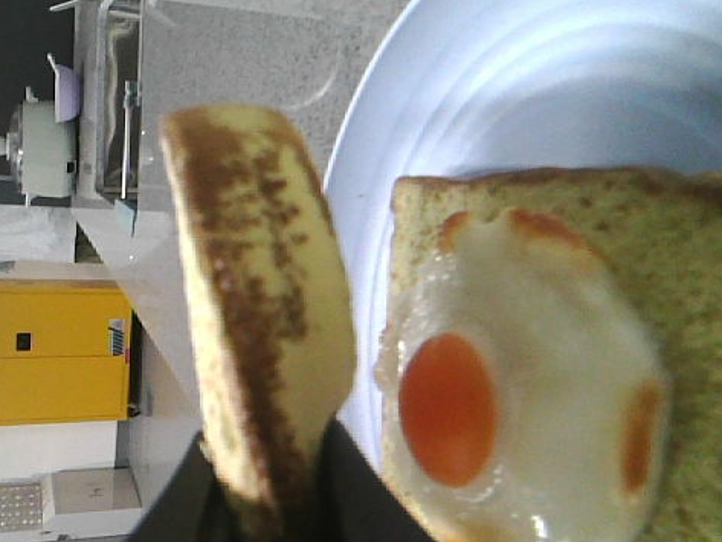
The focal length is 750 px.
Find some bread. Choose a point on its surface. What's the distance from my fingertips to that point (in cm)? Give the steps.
Where the fingertips would meet: at (277, 483), depth ≈ 11.7 cm
Bread: at (260, 255), depth ≈ 9.2 cm
Forward = object depth - fingertip depth = 9.2 - 11.7 = -2.5 cm
Right of the fingertips ≈ -0.3 cm
Down from the fingertips ≈ -3.5 cm
Straight-line distance = √(forward² + right² + down²) = √((-2.5)² + (-0.3)² + (-3.5)²) = 4.3 cm
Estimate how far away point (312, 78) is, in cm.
38.3
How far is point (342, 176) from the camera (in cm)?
27.1
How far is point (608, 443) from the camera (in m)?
0.143
